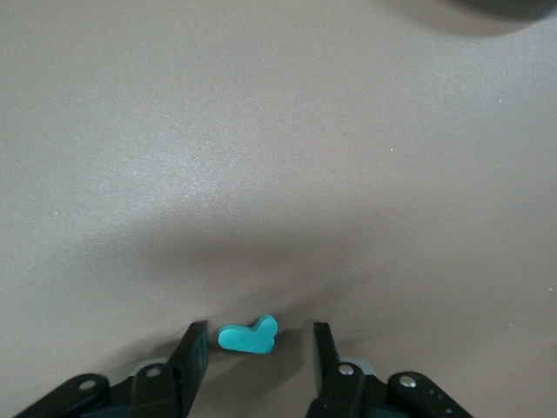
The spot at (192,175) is 0mm above the table.
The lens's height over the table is 159mm.
